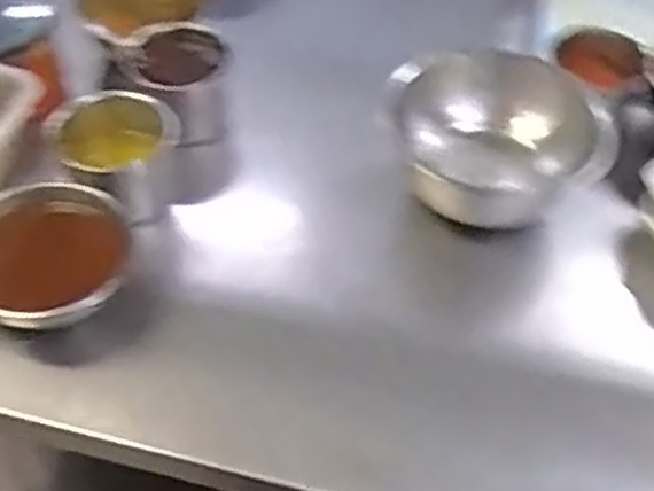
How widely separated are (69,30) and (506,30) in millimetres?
586

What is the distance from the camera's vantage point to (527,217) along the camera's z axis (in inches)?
38.50

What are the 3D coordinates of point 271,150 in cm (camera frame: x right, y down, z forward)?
(-6.9, -11.6, 114.3)

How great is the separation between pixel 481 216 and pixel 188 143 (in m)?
0.361

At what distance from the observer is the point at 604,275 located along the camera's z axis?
98.6cm

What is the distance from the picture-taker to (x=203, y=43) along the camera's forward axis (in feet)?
3.622

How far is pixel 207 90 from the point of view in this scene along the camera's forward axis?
3.425 feet

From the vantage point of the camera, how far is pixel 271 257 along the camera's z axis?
117.5cm

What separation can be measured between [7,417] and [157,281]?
0.774 ft

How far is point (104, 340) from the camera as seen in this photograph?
0.906 meters

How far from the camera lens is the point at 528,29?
4.232ft

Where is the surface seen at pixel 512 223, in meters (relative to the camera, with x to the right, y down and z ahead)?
(0.197, -0.023, 0.985)

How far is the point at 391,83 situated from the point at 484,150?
5.13 inches

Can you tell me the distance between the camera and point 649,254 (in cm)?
98.8

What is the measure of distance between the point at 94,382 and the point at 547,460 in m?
0.452

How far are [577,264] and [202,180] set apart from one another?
45.8cm

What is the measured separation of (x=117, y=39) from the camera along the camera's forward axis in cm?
110.9

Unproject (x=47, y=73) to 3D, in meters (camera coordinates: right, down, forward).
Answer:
(-0.331, -0.202, 1.098)
